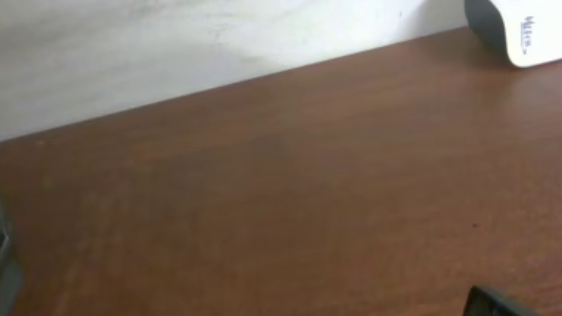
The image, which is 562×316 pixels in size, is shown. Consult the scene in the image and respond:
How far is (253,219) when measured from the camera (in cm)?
38.7

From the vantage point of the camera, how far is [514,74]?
0.48 meters

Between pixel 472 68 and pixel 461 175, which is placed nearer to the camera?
pixel 461 175

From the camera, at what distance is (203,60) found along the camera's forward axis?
2.012ft

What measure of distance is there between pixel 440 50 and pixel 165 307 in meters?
0.42

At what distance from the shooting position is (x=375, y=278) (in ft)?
1.03

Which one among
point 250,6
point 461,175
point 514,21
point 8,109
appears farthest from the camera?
point 8,109

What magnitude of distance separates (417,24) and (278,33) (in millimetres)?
169

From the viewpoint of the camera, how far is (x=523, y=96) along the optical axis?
44.9cm

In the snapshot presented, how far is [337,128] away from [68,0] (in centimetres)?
36.8

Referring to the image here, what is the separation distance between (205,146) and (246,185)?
3.92 inches

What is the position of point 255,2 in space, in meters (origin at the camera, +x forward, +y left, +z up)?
(0.577, 0.032, 0.190)

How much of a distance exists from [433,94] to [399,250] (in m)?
0.21

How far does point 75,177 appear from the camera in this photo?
1.696 feet

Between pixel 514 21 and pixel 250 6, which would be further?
pixel 250 6

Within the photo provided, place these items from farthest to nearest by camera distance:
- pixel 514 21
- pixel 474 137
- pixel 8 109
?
pixel 8 109, pixel 514 21, pixel 474 137

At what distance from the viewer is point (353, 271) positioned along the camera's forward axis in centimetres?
32.1

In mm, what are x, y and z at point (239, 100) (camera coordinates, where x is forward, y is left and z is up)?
(584, 53, 71)

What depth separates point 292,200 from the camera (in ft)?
1.30

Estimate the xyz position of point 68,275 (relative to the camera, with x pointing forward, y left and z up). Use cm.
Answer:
(37.8, 17.5, -9.7)

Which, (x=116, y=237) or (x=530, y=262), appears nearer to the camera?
(x=530, y=262)

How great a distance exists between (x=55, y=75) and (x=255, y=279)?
0.45 m

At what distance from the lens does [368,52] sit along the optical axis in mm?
609
